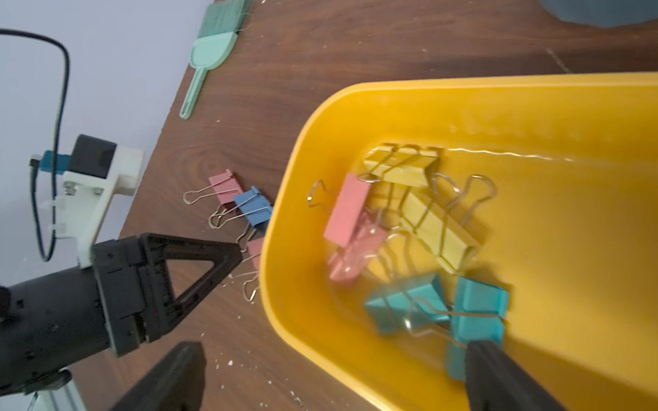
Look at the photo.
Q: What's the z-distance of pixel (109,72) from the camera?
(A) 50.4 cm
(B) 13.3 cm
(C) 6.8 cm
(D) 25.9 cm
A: A
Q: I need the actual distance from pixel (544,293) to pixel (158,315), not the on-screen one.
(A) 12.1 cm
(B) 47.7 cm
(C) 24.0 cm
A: C
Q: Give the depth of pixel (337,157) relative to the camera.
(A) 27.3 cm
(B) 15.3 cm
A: A
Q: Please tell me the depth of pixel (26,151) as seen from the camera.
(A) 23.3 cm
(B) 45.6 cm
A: B
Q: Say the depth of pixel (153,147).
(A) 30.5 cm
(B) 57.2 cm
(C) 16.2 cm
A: B
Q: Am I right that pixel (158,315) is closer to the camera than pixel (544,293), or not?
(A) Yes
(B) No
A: B
